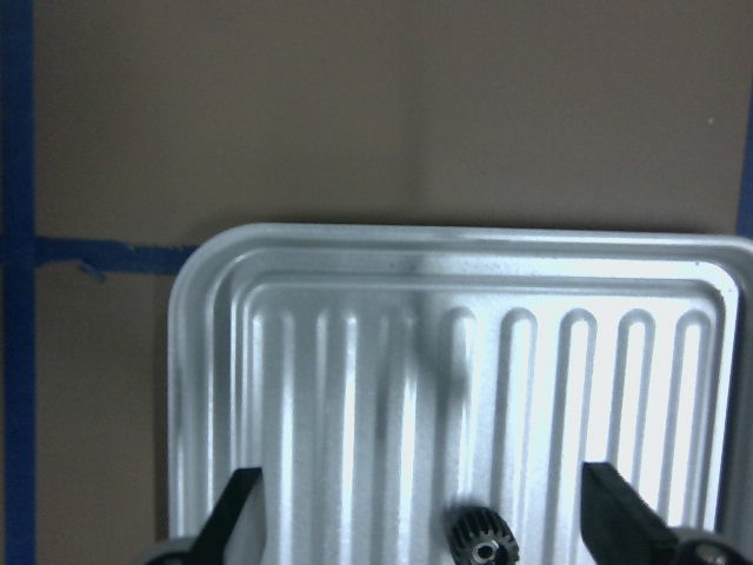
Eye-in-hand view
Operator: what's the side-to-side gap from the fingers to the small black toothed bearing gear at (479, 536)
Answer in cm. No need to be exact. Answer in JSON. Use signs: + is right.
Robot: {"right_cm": 2}
